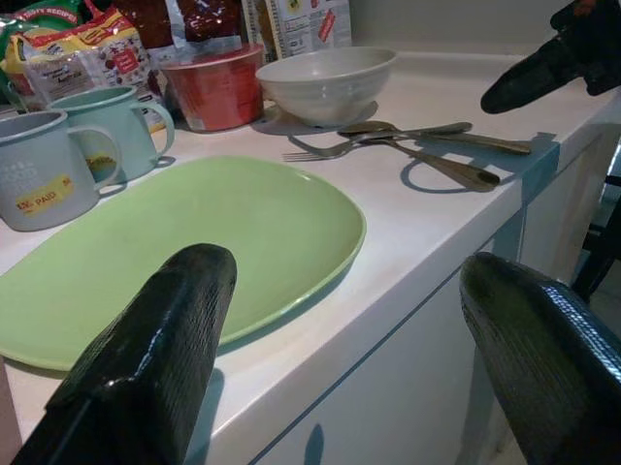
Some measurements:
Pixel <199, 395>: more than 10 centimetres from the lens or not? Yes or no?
no

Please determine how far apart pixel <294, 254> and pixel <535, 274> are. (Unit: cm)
18.2

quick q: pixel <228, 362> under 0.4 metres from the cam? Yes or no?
yes

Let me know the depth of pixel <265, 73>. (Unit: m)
0.455

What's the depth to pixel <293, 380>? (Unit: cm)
18.2

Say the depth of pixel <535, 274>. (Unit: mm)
79

